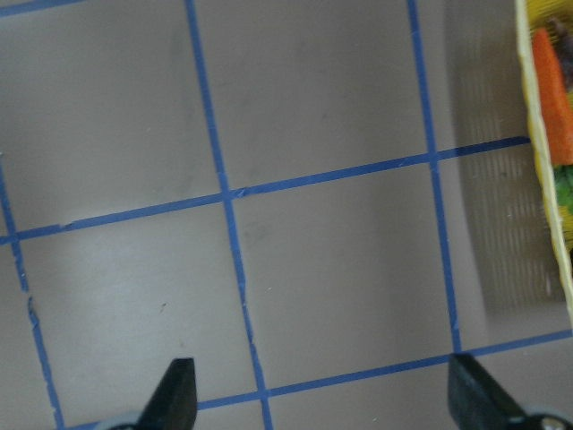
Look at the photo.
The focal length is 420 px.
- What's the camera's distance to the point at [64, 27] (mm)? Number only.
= 445
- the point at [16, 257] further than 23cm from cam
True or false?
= True.
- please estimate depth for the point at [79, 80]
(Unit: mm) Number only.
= 452
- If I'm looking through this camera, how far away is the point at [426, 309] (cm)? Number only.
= 49.4
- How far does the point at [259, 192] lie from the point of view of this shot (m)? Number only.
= 0.472
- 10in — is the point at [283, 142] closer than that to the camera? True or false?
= False.
